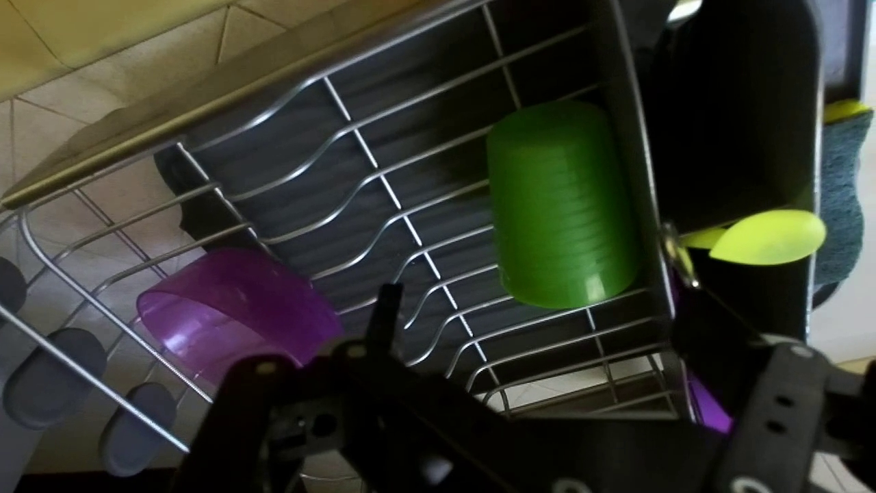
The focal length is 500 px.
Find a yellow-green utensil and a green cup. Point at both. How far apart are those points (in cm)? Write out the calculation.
Yellow-green utensil: at (770, 237), depth ≈ 18.1 cm
Green cup: at (560, 205), depth ≈ 22.8 cm
Gap across the image ≈ 6.6 cm
Depth gap = 22.8 - 18.1 = 4.7 cm
Straight-line distance = sqrt(gap across the image^2 + depth gap^2) = sqrt(6.6^2 + 4.7^2) = 8.1 cm
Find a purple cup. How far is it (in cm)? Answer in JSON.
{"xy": [237, 307], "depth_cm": 25.0}
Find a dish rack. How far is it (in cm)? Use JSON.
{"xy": [449, 294], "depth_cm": 34.7}
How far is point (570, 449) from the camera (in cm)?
8.5
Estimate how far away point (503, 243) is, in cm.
25.6
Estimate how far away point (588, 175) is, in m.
0.224
